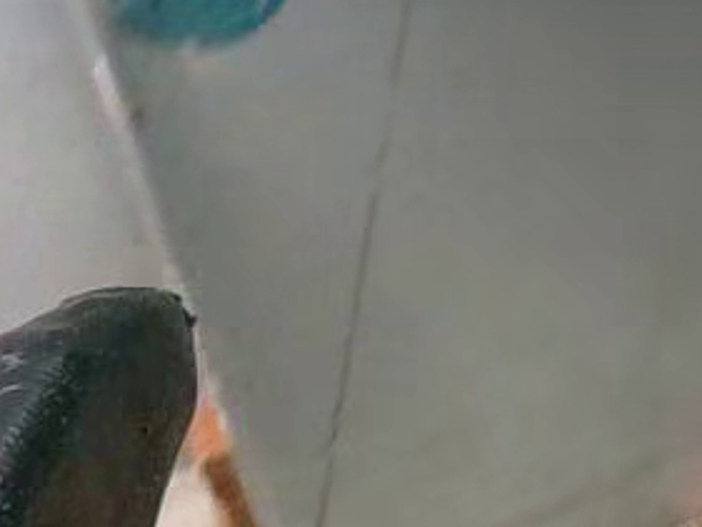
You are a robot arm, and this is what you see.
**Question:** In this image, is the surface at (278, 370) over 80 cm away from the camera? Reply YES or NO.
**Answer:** NO

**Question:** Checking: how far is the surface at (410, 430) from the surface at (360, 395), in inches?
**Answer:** 1.8

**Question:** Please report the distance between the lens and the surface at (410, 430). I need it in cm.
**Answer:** 55.4

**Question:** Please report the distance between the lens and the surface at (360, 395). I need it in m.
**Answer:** 0.527

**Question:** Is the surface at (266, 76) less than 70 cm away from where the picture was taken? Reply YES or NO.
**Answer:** YES

